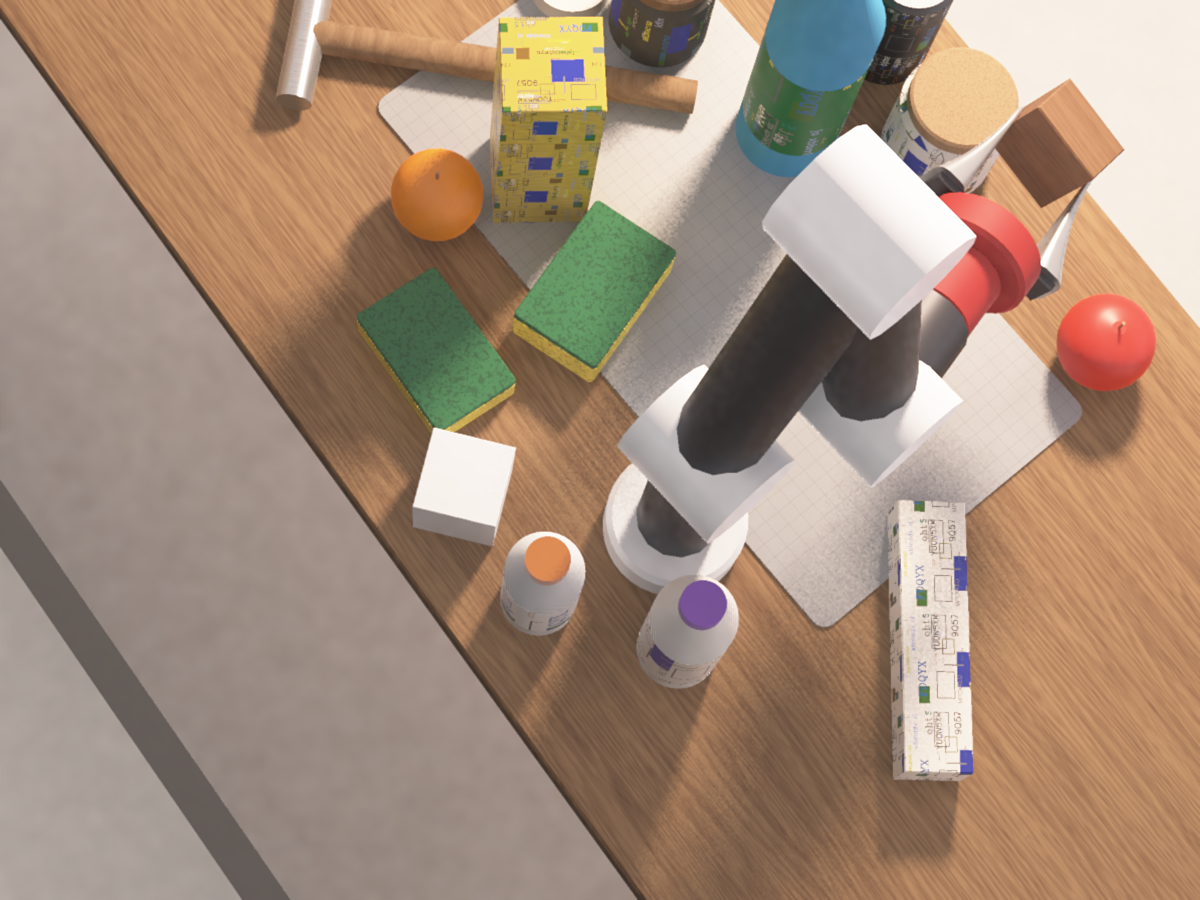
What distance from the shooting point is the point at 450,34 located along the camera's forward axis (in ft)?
5.498

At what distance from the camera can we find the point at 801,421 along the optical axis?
5.288 feet

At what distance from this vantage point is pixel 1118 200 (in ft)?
8.443

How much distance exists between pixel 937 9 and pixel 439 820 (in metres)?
1.094

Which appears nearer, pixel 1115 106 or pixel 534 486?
pixel 534 486

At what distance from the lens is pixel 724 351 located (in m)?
1.292

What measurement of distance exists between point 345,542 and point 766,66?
1.008m

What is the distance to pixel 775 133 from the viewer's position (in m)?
1.598

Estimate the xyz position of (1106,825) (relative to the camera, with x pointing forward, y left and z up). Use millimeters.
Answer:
(1551, -351, -260)

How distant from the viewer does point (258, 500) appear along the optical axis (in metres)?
2.399

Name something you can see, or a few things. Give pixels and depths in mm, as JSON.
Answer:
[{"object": "bottle", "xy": [687, 631], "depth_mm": 1434}]

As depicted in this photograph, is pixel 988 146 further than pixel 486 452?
No

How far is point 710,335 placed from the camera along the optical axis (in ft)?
5.329

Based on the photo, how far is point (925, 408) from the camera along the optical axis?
1314 millimetres

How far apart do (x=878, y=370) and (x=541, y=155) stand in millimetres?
363

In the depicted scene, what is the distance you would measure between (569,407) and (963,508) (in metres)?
0.288

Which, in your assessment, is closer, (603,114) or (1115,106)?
(603,114)

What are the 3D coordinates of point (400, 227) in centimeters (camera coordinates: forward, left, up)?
(163.1, 14.5, 16.2)
